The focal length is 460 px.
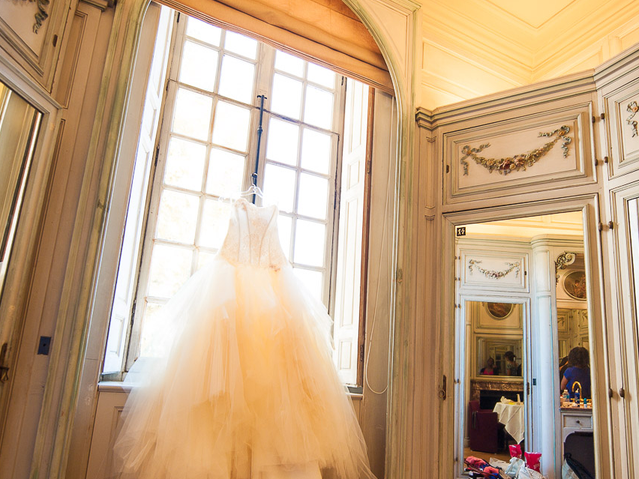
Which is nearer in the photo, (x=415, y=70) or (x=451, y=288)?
(x=451, y=288)

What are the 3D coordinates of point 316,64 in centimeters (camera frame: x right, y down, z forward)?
(0, -96, 267)

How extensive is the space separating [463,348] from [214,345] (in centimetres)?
124

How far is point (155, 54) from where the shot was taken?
7.90 feet

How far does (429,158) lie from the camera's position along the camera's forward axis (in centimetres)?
266

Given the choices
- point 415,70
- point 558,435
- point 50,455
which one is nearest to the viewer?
point 50,455

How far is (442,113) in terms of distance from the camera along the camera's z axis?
8.77 feet

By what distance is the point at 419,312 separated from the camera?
2382 millimetres

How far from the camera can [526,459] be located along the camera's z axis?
6.60 ft

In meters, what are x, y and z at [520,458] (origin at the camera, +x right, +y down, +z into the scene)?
(0.95, 1.04, 2.03)

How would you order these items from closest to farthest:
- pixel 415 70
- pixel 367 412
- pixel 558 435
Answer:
pixel 558 435, pixel 367 412, pixel 415 70

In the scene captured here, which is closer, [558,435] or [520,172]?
[558,435]

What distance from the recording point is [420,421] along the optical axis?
2239 millimetres

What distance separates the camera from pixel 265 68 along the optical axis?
2917 millimetres

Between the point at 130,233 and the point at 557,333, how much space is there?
202cm

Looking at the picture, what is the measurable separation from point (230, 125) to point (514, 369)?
202 cm

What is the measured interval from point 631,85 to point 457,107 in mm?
838

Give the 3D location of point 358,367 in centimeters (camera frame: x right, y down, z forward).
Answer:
(22, 71, 245)

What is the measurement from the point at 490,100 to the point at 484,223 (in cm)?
68

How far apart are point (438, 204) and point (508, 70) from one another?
1.44 m

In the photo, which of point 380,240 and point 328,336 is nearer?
point 328,336

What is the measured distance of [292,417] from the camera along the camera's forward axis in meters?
1.74

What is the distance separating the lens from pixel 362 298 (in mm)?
2556
